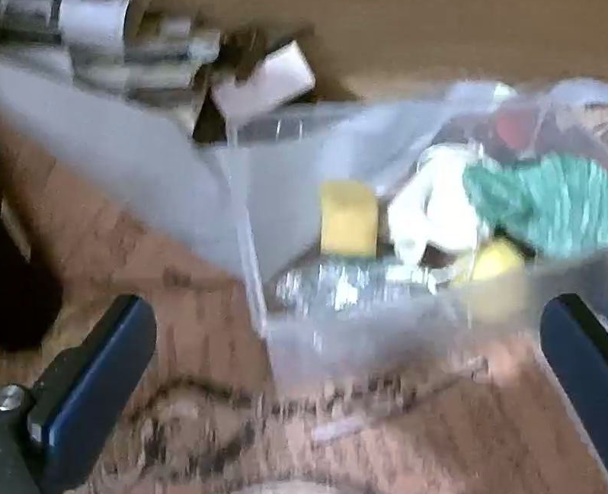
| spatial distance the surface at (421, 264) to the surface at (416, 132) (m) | 0.147 |
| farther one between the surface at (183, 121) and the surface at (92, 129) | surface at (183, 121) |
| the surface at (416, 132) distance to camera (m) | 0.364 |
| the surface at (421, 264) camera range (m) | 0.262 |
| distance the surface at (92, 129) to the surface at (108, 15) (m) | 0.066 |
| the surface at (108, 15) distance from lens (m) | 0.219 |
